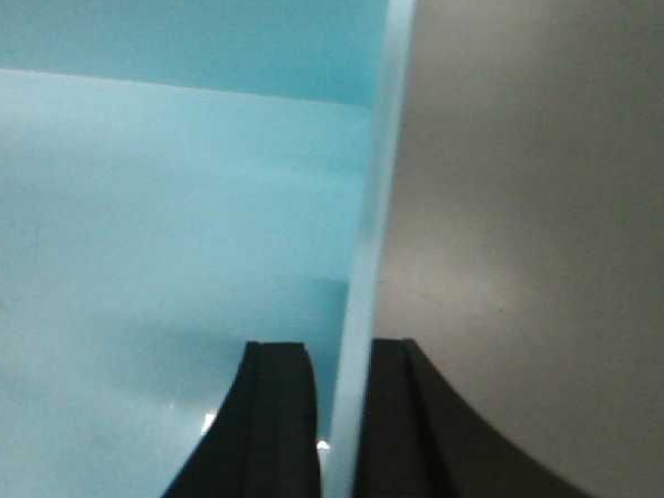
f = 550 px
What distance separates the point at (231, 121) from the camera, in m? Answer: 0.207 meters
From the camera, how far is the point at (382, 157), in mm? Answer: 121 millimeters
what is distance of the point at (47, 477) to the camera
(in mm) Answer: 205 millimeters
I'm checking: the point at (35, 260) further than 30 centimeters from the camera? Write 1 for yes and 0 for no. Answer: 0
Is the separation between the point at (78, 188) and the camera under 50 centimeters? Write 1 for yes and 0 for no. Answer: 1
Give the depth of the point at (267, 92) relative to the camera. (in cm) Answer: 20.7 centimeters
